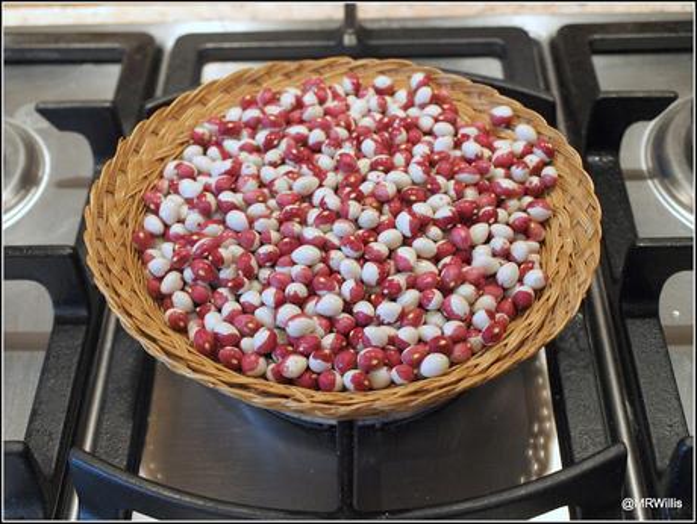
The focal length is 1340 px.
Edge to edge, the pile of bean at (349, 233) spans twenty centimetres.
From the lens, the pile of bean at (349, 233) is about sixty-six centimetres away.
